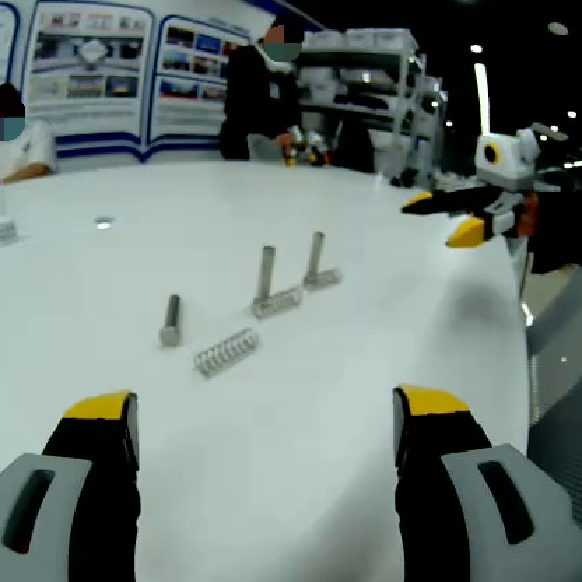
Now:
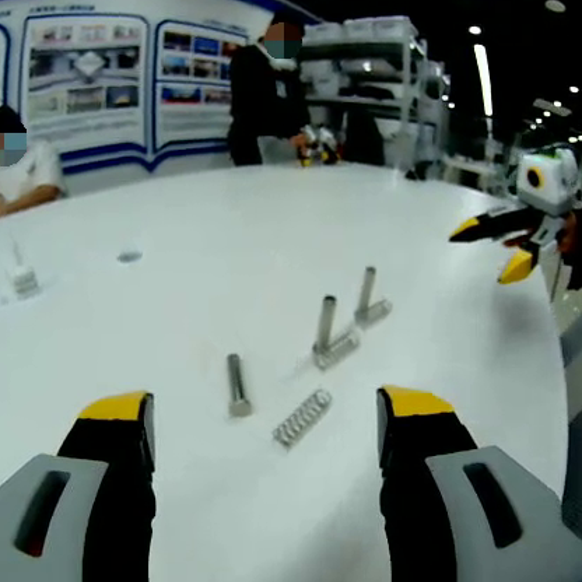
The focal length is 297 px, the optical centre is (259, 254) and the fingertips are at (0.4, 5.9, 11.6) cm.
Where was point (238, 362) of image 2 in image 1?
[178, 302]
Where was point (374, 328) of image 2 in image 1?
[321, 291]
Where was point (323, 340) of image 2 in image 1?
[263, 293]
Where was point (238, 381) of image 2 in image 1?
[173, 315]
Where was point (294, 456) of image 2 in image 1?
[213, 385]
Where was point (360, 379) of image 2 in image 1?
[296, 332]
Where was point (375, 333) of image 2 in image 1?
[321, 296]
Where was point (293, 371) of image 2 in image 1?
[228, 315]
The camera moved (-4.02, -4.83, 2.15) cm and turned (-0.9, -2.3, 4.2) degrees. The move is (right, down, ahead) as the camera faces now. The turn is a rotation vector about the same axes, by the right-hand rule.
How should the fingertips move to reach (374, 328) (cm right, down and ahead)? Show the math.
Match in image 1: (321, 291)
Lens distortion: too large to triangulate
Depth ≈ 29.2 cm
Right of the camera ≈ 12.1 cm
Down from the camera ≈ 7.8 cm
Offset = (right, down, depth) − fingertips = (12.1, 7.8, 29.2) − (0.4, 5.9, 11.6) = (11.7, 1.9, 17.6) cm
Between the fingers? no
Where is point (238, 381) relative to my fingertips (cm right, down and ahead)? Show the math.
Match in image 1: (173, 315)
Lens distortion: too large to triangulate
Depth ≈ 21.5 cm
Right of the camera ≈ -1.6 cm
Down from the camera ≈ 9.8 cm
Offset = (right, down, depth) − fingertips = (-1.6, 9.8, 21.5) − (0.4, 5.9, 11.6) = (-2.0, 3.9, 9.9) cm
Between the fingers? no
